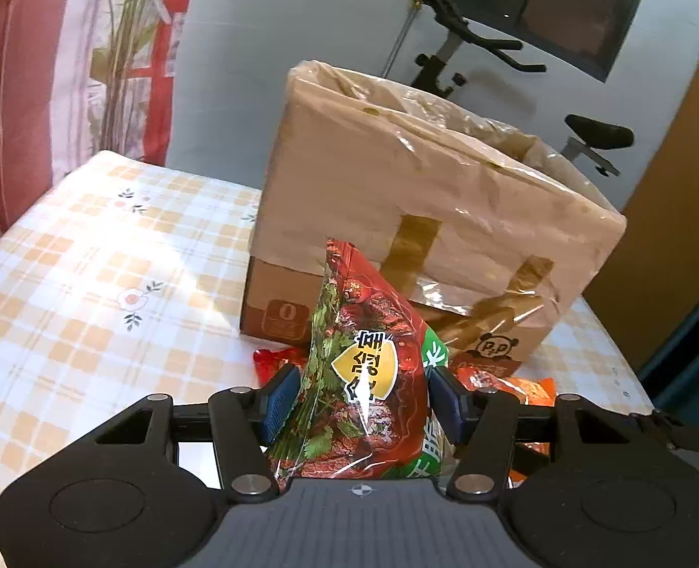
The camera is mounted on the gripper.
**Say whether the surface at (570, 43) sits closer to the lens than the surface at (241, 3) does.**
No

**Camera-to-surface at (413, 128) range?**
Estimated at 8.5 inches.

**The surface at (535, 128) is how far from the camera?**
The depth is 49.3 inches.

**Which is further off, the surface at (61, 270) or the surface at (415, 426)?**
The surface at (61, 270) is the more distant one.

